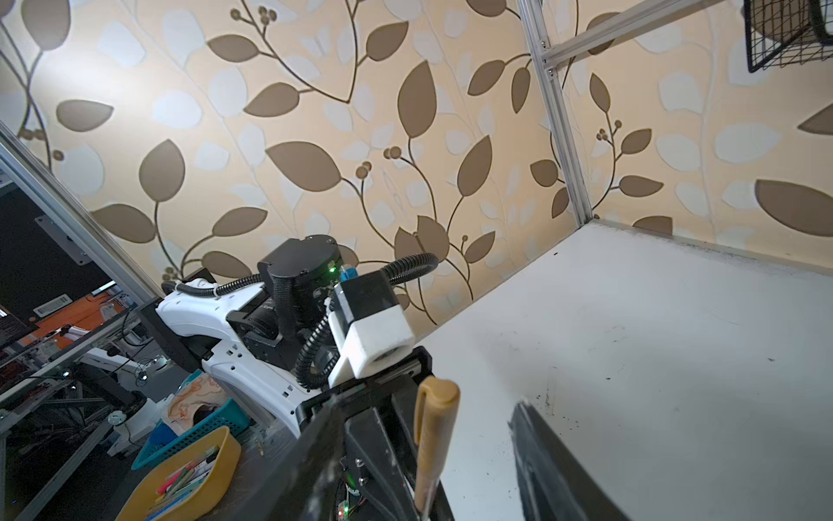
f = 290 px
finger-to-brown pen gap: 0.3 in
